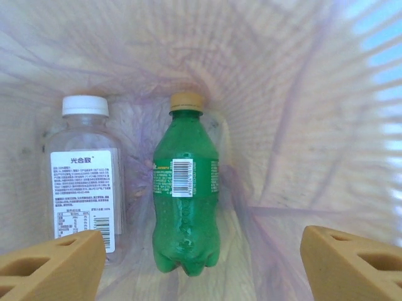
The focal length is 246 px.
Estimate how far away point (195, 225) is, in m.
0.206
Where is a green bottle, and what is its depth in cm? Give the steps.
Location: (186, 213)
Opposite edges: (186, 92), (186, 273)
Apparent span = 273 - 92 = 181 px
Physical span ~ 16.1 cm
Distance from the camera = focal length * physical span / apparent span = 246 * 16.1 / 181 = 21.9 cm
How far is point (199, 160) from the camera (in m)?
0.209
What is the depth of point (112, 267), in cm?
24.6
